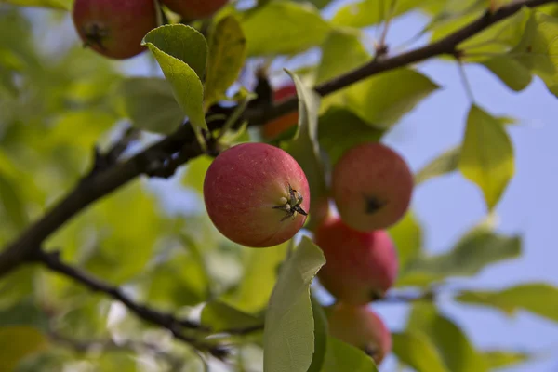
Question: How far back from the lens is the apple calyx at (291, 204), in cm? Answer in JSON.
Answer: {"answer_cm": 32.1}

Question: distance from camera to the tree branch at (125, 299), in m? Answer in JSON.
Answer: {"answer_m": 0.468}

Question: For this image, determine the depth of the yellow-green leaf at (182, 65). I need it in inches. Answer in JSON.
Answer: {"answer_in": 12.5}

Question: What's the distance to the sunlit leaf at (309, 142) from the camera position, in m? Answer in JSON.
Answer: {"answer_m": 0.373}

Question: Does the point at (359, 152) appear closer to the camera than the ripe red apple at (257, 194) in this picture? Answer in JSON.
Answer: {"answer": false}

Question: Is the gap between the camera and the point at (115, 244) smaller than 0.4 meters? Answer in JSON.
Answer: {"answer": false}

